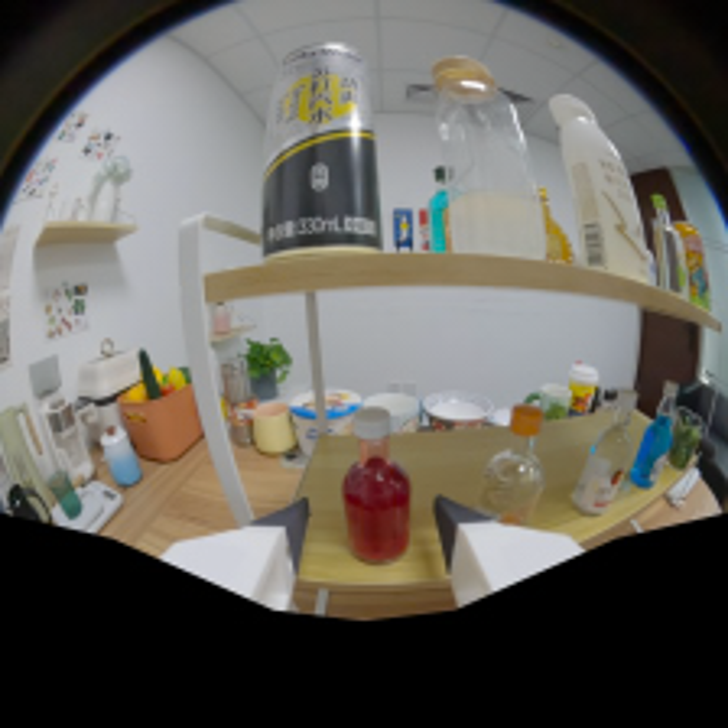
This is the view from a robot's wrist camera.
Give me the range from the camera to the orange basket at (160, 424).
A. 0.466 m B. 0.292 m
A
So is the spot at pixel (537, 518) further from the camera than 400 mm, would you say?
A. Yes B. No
B
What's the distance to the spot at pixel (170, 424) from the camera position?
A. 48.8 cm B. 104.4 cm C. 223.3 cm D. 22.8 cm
A
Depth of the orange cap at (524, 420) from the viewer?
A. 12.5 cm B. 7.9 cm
A
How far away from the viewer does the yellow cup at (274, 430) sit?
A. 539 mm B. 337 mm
A
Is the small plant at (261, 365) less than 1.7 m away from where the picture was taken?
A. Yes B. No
A
